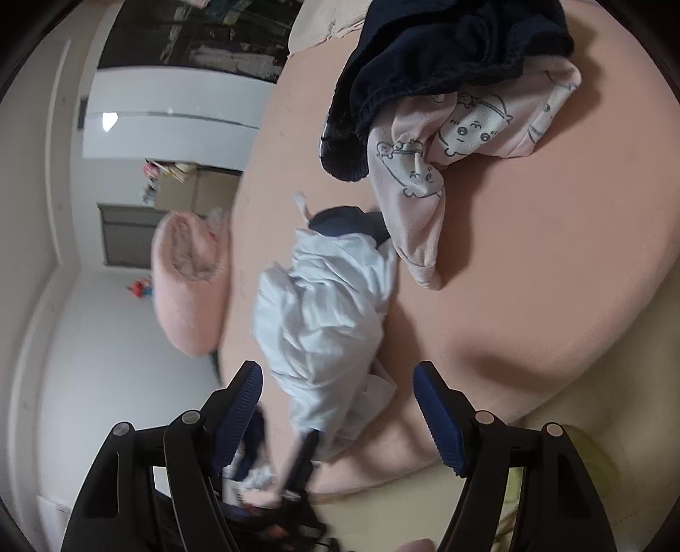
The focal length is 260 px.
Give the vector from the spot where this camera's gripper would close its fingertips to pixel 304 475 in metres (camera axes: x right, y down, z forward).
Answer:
(-0.027, 0.094, 0.032)

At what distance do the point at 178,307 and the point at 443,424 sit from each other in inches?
50.76

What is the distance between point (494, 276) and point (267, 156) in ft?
2.499

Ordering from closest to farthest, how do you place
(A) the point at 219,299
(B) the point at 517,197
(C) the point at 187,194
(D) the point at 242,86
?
1. (B) the point at 517,197
2. (A) the point at 219,299
3. (D) the point at 242,86
4. (C) the point at 187,194

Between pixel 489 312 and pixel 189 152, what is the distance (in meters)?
2.526

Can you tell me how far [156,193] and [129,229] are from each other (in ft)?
2.925

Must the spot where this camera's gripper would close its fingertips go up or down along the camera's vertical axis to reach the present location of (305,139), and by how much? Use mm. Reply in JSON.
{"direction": "up", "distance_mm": 294}

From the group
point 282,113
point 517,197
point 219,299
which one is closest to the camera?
point 517,197

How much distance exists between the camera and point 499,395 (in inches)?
4.41

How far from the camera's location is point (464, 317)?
5.32 inches

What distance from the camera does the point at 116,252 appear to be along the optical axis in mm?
2433

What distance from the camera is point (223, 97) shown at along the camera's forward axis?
153.8 cm

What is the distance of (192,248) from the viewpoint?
1.261m

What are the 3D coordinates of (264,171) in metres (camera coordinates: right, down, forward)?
(-0.215, -0.363, 0.672)

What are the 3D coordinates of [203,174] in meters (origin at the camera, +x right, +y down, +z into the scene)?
(-1.247, -1.135, 1.984)

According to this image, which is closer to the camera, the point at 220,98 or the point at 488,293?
the point at 488,293

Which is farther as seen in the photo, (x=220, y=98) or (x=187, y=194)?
(x=187, y=194)

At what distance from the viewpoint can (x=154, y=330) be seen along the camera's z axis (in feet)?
7.847

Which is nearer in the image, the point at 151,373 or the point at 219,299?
the point at 219,299

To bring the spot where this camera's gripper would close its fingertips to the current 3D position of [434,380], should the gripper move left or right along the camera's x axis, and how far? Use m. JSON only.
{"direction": "right", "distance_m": 0.037}

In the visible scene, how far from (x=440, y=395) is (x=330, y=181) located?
0.251 meters

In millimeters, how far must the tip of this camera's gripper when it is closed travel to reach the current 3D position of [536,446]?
96

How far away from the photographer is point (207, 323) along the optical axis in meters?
1.230

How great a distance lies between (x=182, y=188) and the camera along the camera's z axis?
1.984 meters

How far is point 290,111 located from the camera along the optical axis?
0.520 meters

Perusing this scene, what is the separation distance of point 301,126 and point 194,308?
3.309 ft

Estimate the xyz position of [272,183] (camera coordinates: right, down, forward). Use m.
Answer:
(-0.153, -0.260, 0.545)
